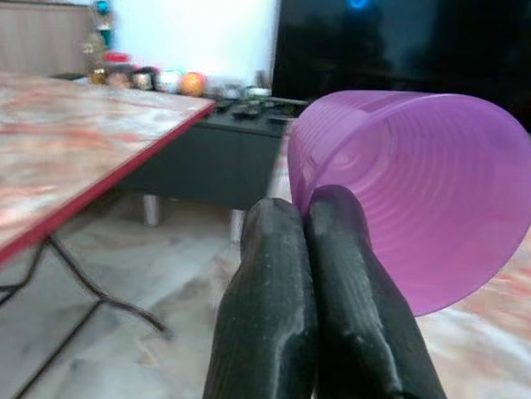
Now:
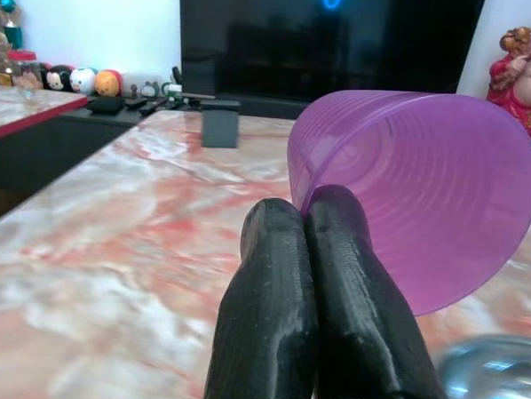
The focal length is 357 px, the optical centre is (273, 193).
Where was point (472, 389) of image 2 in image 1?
out of view
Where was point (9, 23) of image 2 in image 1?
[102, 25]
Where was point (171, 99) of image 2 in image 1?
[255, 102]
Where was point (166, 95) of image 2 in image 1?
[250, 98]
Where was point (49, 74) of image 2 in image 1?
[136, 75]
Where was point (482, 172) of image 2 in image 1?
moved
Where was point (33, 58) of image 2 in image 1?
[125, 59]
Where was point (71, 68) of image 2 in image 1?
[157, 70]
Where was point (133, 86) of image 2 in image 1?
[215, 88]
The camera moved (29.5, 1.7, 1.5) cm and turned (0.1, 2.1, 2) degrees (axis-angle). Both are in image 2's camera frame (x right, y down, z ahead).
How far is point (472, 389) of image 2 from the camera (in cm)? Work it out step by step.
Same point in image 1: out of view, so can't triangulate
Depth ≈ 20.0 cm
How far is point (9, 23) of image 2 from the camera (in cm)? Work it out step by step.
Same point in image 1: (102, 25)
Lens distortion: small
Corrected for the turn = (102, 25) rotated by (-0.1, -2.1, -2) degrees = (80, 29)
Disparity in x = 80 - 9 = 71 px
Pixels from centre = 80 - 273 = -193 px
Depth = (focal length · move right - pixels from centre · move ahead) / disparity = (357 · 29.5 - (-193) · 1.5) / 71 = (10531.5 - (-289.5)) / 71 = 10821 / 71 = 152.4 cm
